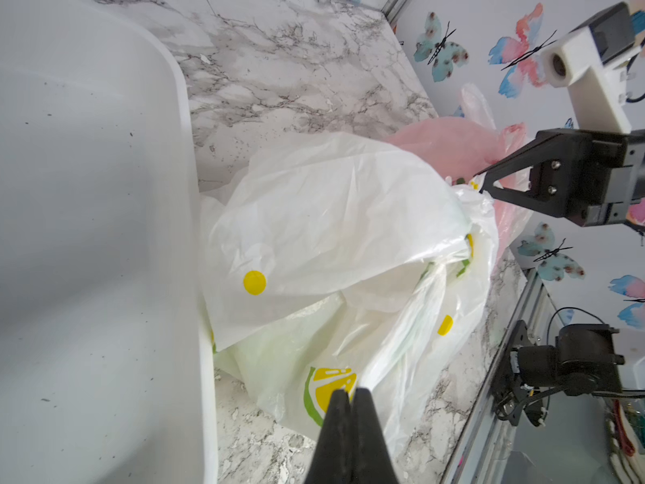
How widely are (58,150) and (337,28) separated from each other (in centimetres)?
48.1

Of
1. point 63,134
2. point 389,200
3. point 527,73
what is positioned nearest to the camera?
point 389,200

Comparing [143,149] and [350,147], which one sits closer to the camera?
[350,147]

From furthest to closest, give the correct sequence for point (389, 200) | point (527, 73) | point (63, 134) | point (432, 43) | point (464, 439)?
point (432, 43) → point (527, 73) → point (464, 439) → point (63, 134) → point (389, 200)

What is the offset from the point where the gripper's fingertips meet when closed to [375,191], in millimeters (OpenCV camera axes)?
(22, -78, 57)

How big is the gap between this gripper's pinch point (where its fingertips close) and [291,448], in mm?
197

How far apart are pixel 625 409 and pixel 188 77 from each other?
46.02 inches

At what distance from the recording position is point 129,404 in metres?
0.202

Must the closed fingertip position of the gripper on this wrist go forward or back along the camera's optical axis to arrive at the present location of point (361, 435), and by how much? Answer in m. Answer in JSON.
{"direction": "back", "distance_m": 0.024}

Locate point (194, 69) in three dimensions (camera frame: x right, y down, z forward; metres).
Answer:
(-0.144, -0.184, 0.325)

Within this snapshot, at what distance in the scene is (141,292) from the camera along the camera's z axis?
0.227 m

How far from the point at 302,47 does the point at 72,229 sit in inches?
15.38

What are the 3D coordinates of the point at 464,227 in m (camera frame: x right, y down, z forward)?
(0.084, -0.008, 0.153)

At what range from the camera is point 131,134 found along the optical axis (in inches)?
10.33

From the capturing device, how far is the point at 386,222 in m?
0.144

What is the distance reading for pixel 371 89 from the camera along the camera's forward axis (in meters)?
0.509

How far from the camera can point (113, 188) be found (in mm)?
241

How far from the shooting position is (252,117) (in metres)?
0.346

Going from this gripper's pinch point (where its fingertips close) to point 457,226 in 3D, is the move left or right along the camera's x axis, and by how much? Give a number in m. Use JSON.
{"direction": "right", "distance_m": 0.070}

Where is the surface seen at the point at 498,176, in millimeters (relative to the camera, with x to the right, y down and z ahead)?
(161, -55, 236)

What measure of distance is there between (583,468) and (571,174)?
2.002 ft

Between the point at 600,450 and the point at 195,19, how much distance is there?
102.7 centimetres

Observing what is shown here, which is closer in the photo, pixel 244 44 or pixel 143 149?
pixel 143 149

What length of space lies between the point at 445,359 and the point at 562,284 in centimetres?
71.5

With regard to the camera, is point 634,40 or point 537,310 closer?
point 634,40

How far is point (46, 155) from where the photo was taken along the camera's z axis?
22.5 centimetres

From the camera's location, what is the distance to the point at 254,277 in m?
0.153
